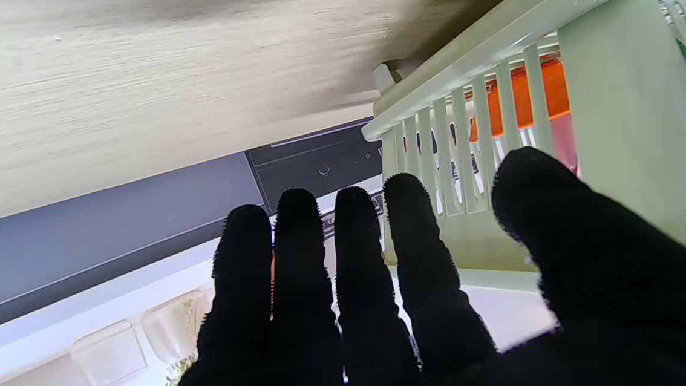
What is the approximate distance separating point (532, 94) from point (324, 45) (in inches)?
5.81

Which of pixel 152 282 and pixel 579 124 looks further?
pixel 152 282

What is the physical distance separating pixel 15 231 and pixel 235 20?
45.5 cm

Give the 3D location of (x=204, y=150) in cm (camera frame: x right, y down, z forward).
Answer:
(-16.5, -5.1, 40.6)

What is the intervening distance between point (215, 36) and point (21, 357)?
1.491 ft

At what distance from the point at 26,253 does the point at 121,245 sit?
0.108 metres

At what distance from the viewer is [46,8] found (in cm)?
13.7

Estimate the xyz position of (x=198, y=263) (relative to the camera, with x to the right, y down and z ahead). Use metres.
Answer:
(-0.202, 0.099, 0.473)

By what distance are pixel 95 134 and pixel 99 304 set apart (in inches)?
11.01

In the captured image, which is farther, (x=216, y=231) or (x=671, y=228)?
(x=216, y=231)

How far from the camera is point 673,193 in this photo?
0.131 meters

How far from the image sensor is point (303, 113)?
15.55 inches

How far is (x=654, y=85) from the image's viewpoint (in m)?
0.141

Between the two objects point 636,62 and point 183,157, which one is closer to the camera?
point 636,62

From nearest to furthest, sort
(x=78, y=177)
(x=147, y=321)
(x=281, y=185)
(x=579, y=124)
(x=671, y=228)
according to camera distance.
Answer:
(x=671, y=228) → (x=579, y=124) → (x=78, y=177) → (x=147, y=321) → (x=281, y=185)

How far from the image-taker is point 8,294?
0.433 meters

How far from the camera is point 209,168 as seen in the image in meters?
0.494

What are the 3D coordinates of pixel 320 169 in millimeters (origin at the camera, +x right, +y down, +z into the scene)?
(-37, -42, 580)

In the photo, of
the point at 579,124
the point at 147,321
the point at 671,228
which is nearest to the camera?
the point at 671,228

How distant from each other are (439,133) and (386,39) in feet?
0.308

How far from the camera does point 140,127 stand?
27.9 cm

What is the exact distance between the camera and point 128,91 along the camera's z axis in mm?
219

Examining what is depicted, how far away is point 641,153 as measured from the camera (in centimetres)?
14.1
